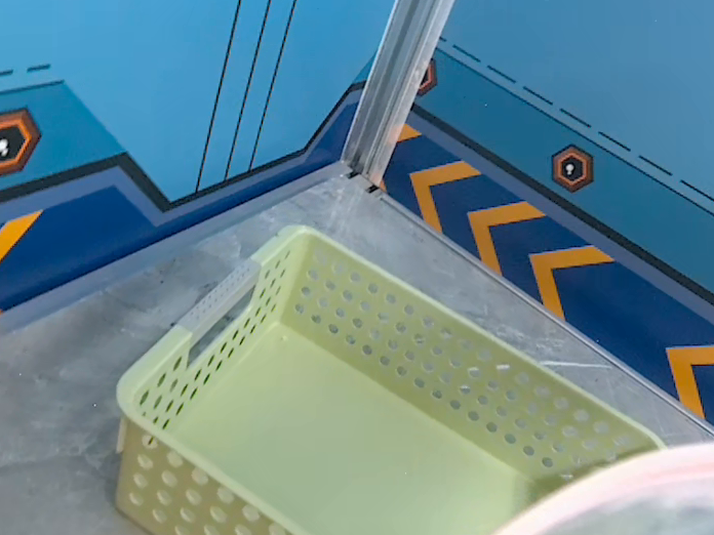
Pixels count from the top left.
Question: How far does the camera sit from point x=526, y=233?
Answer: 76.5 cm

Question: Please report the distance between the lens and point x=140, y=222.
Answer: 56.7 cm

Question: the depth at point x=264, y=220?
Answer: 63.9 cm

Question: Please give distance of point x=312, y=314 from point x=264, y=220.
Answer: 14.5 cm

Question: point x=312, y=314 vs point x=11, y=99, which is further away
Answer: point x=312, y=314

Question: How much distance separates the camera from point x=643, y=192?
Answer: 68.6 cm

